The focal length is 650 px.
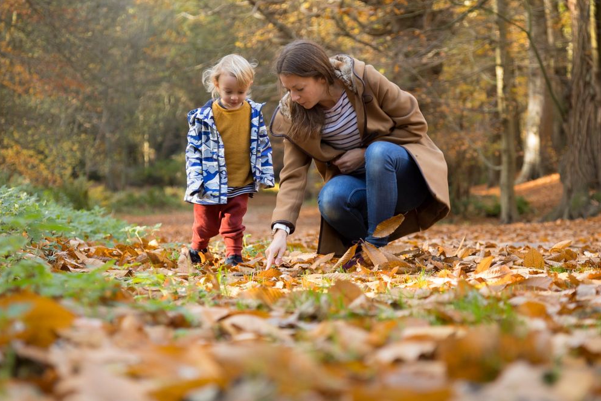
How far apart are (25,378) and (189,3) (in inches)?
885

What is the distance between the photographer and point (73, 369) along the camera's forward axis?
133 centimetres

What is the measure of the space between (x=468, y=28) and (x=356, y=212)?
919 centimetres

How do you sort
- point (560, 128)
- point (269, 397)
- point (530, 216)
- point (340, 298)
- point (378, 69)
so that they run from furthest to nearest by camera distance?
point (560, 128)
point (530, 216)
point (378, 69)
point (340, 298)
point (269, 397)

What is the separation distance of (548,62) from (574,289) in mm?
12788

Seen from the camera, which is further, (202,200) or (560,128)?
(560,128)

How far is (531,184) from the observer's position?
18640 mm

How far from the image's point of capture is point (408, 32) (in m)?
11.4

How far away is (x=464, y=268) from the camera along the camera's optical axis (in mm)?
3337

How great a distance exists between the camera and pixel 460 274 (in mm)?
2980

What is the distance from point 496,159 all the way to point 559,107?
1292 centimetres

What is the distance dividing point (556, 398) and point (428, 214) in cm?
309

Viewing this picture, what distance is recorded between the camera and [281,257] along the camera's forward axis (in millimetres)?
3595

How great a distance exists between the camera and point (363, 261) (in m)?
3.74

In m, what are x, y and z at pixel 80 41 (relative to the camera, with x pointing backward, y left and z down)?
(-12.69, 4.25, -3.08)

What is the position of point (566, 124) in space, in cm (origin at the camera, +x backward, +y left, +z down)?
(-1053, -434, -125)

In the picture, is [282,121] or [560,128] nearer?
[282,121]

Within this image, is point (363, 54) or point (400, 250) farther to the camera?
point (363, 54)

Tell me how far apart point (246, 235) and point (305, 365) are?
17.2 ft

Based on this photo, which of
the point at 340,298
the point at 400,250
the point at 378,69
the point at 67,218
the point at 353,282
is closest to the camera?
the point at 340,298

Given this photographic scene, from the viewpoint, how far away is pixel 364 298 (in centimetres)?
218

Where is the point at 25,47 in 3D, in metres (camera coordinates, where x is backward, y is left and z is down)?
(-14.77, 6.18, -3.44)

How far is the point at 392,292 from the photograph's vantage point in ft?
8.15
